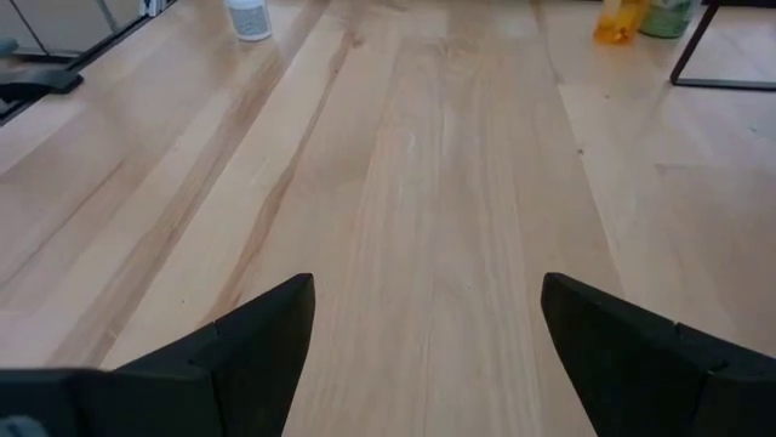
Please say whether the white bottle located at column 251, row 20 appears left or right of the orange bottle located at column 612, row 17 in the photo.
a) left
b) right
a
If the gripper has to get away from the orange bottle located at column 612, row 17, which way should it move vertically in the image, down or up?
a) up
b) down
b
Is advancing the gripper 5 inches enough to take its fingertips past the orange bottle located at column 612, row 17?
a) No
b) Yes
a
